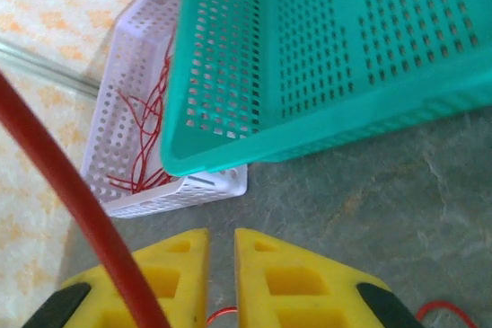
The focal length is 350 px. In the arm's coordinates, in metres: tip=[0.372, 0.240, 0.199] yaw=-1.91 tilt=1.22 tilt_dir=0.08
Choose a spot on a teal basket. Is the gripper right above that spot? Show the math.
Teal basket: pixel (339, 22)
Where the gripper would land: (464, 295)
Error right in the picture: about -0.025 m
Error up in the picture: about 0.230 m
Picture right, in the arm's axes = (cos(yaw), sin(yaw)) = (cos(-1.91), sin(-1.91)) = (-0.333, -0.943)
Picture up, in the arm's axes = (-sin(yaw), cos(yaw)) = (0.943, -0.333)
Move = error right * picture right + error up * picture up = -0.025 * (-0.333, -0.943) + 0.230 * (0.943, -0.333) = (0.225, -0.053) m
Goal = tip + move = (0.372, 0.240) + (0.225, -0.053) = (0.597, 0.187) m
Distance to move = sqrt(0.225^2 + (-0.053)^2) = 0.231 m
Lined up (within 0.02 m)? 0.231 >= 0.02, so no
